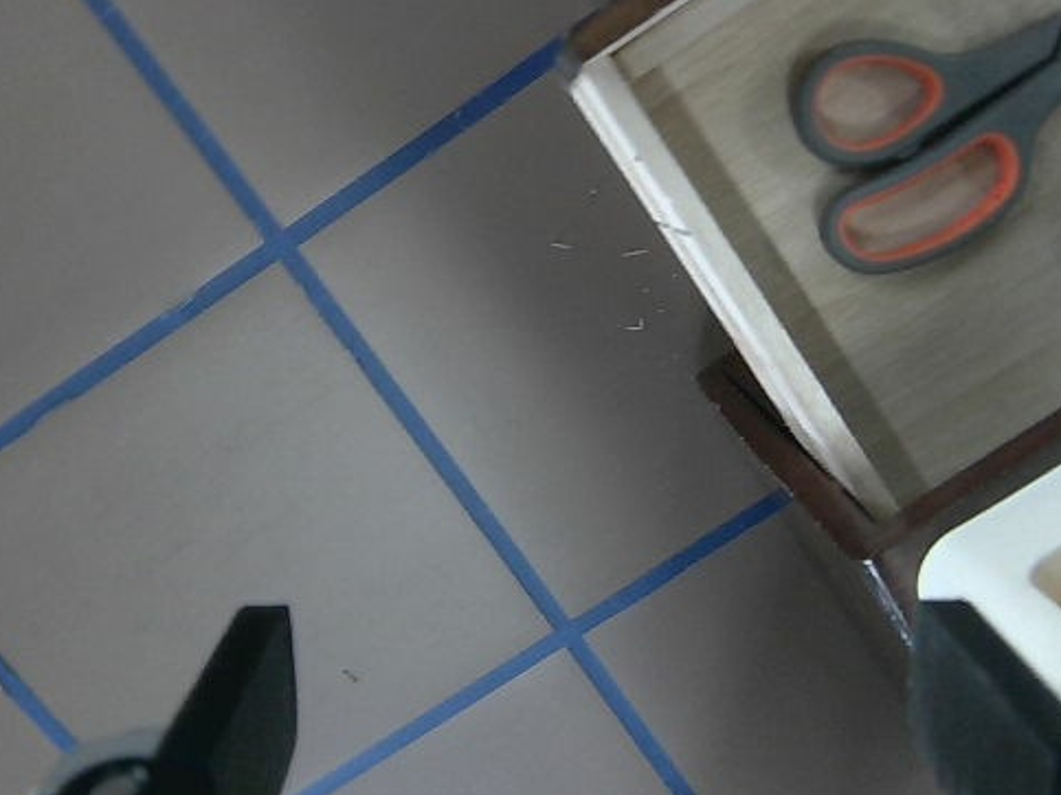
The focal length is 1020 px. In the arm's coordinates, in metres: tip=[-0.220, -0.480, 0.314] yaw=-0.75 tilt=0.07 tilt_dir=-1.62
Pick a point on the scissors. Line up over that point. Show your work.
Scissors: pixel (954, 121)
Going straight down, the gripper lands at: (515, 351)
Offset right in the image ~ 0.141 m
Offset up in the image ~ 0.098 m
Image right, in the arm's axes = (cos(yaw), sin(yaw)) = (cos(-0.75), sin(-0.75)) = (0.732, -0.682)
Image up, in the arm's axes = (-sin(yaw), cos(yaw)) = (0.682, 0.732)
Move = offset right * image right + offset up * image up = 0.141 * (0.732, -0.682) + 0.098 * (0.682, 0.732) = (0.170, -0.024) m
Goal = tip + move = (-0.220, -0.480) + (0.170, -0.024) = (-0.050, -0.504) m
Length of the move = sqrt(0.170**2 + (-0.024)**2) = 0.172 m
Already lined up (within 0.02 m)? 0.172 >= 0.02, so no
